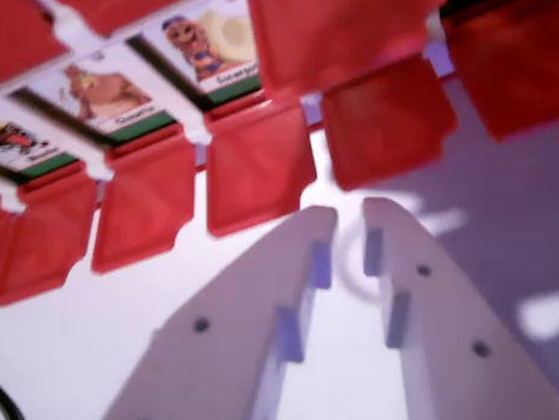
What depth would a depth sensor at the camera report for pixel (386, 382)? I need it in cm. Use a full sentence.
The distance between the lens and pixel (386, 382) is 16.0 cm.
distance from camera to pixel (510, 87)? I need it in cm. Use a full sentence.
The distance from the camera to pixel (510, 87) is 7.7 cm.
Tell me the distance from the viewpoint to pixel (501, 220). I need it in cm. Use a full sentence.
Pixel (501, 220) has a depth from the camera of 12.5 cm.
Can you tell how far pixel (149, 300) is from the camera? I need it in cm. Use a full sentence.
The range from the camera to pixel (149, 300) is 16.3 cm.
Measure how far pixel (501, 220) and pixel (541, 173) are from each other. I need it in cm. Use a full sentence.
Between pixel (501, 220) and pixel (541, 173), the distance is 1.8 cm.
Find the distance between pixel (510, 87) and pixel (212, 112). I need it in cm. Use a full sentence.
The 3D distance between pixel (510, 87) and pixel (212, 112) comes to 7.1 cm.
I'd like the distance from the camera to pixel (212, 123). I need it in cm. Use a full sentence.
Pixel (212, 123) has a depth from the camera of 10.8 cm.
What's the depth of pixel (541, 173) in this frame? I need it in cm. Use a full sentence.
The z-distance from the camera to pixel (541, 173) is 11.7 cm.
